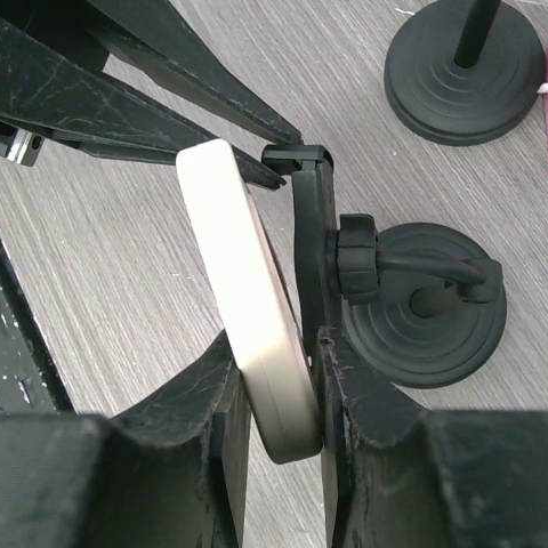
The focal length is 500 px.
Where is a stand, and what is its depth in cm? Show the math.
Position in the image: (464, 59)
Opposite edges: (385, 73), (545, 73)
Apparent span = 545 - 385 = 160 px
Actual span ~ 11.1 cm
Distance from the camera = focal length * actual span / apparent span = 500 * 11.1 / 160 = 34.7 cm
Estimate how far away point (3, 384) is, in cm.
38.3
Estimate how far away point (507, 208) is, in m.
0.347
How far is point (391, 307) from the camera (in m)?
0.336
